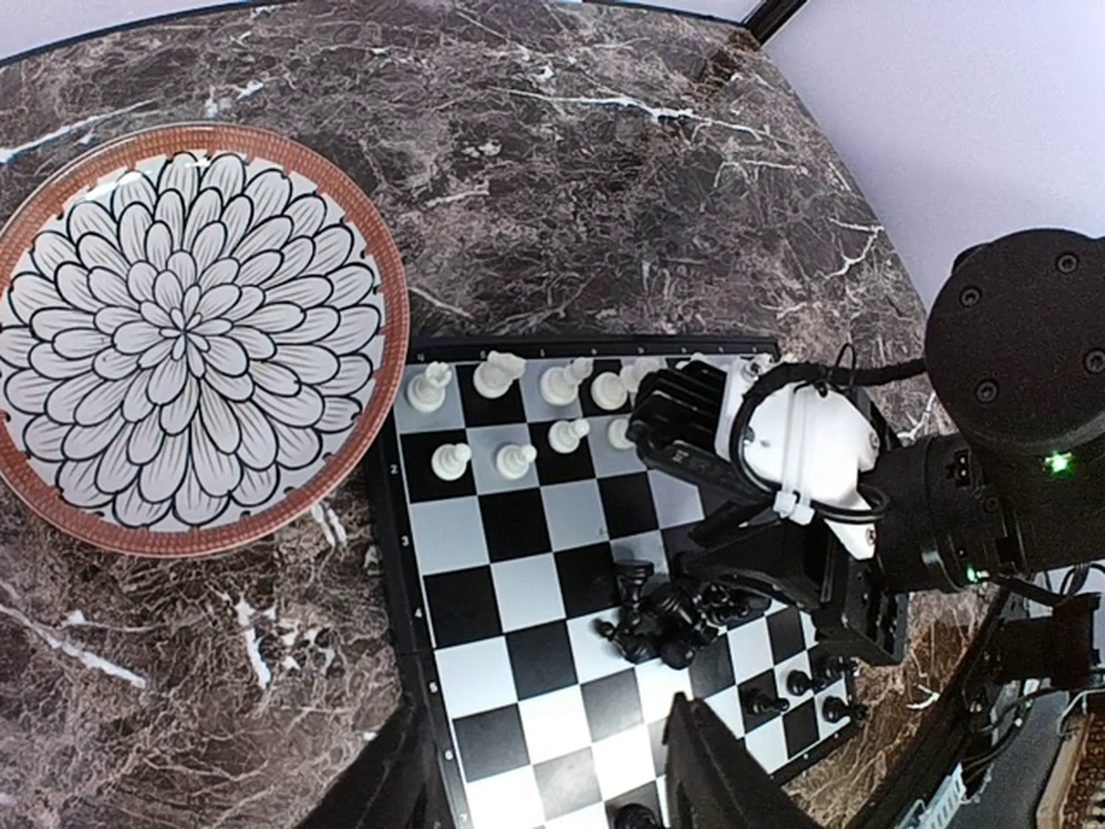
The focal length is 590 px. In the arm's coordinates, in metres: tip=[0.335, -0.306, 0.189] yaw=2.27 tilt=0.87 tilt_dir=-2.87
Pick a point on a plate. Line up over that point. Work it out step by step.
Plate: at (192, 330)
Where the gripper would land: (377, 663)
Gap right in the image ≈ -0.100 m
Gap up in the image ≈ 0.139 m
Image right, in the arm's axes = (cos(yaw), sin(yaw)) = (cos(2.27), sin(2.27)) = (-0.644, 0.765)
Image up, in the arm's axes = (-sin(yaw), cos(yaw)) = (-0.765, -0.644)
Move = gap right × image right + gap up × image up = -0.100 × (-0.644, 0.765) + 0.139 × (-0.765, -0.644) = (-0.042, -0.166) m
Goal = tip + move = (0.335, -0.306) + (-0.042, -0.166) = (0.293, -0.472) m
Distance to move = √((-0.042)² + (-0.166)²) = 0.171 m
Lined up already (within 0.02 m)? 0.171 ≥ 0.02, so no
